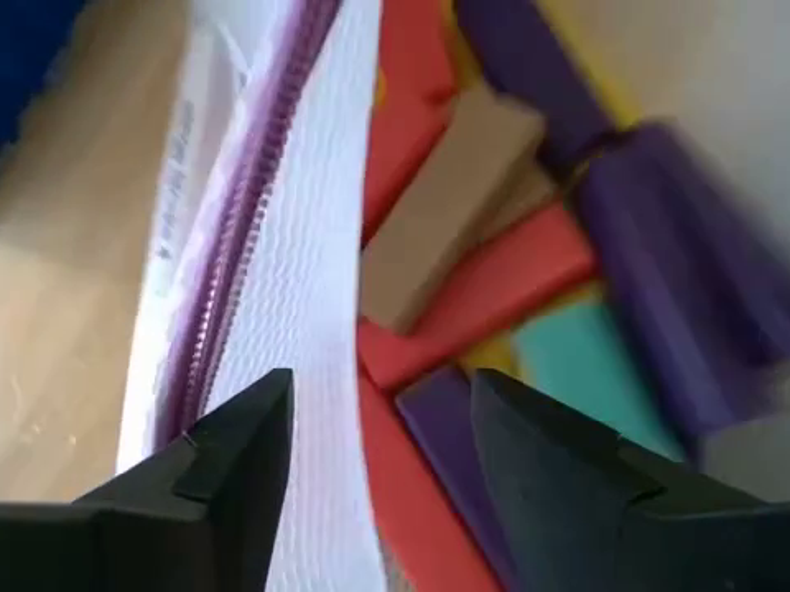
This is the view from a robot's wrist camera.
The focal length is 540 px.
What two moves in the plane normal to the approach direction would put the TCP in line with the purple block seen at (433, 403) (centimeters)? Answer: Go 2.4 centimetres to the right and 3.6 centimetres down.
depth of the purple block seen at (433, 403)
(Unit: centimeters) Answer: Around 17.6 centimetres.
